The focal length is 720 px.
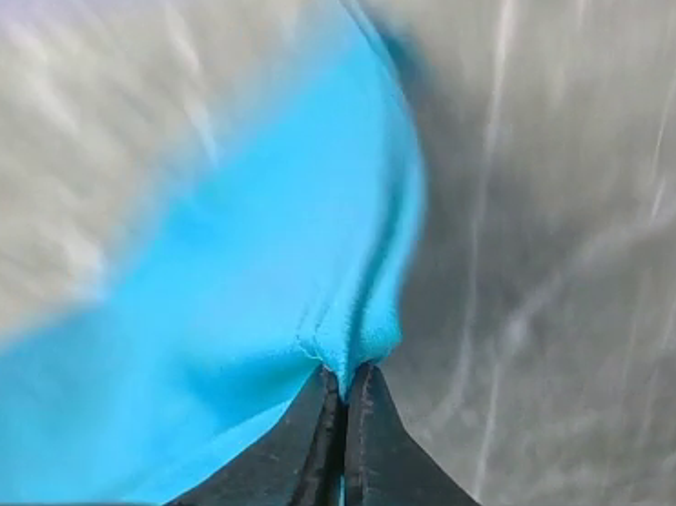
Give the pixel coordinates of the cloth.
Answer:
(232, 317)

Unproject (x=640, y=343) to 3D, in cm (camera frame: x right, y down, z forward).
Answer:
(16.0, 4.8, 36.9)

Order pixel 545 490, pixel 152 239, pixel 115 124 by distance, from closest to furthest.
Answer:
pixel 545 490
pixel 152 239
pixel 115 124

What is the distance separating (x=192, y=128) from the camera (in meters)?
0.47

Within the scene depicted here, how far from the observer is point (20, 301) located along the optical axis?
0.48 m

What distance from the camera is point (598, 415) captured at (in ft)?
1.20

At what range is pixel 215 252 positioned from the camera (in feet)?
1.39

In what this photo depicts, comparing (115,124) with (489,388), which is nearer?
(489,388)

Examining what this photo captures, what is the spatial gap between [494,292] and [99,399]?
232 mm

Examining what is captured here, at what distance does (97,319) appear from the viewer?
44.6 cm

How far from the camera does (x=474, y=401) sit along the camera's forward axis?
0.39 metres

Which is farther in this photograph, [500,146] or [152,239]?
[152,239]

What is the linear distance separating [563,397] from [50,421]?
0.29m

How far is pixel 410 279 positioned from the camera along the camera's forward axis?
411mm

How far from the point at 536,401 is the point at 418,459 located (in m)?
0.31

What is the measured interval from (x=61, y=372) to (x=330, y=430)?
36.3 centimetres

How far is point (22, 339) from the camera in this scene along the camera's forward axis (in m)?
0.45

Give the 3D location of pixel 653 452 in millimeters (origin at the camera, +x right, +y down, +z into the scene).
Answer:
(163, 103, 355)
